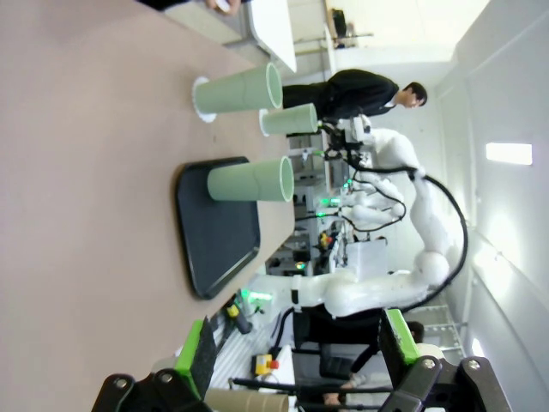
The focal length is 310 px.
In the actual world, pixel (302, 235) is how far from pixel (238, 205)? Tell me briefly. Answer: distance from pixel (302, 235) to pixel (238, 205) is roughly 199.1 cm
Verify: pixel (267, 252) has smaller depth from the camera than pixel (123, 254). Return a boolean. Answer: False
Is the separation between pixel (238, 205) and the camera under 30 cm? Return a boolean. Answer: False
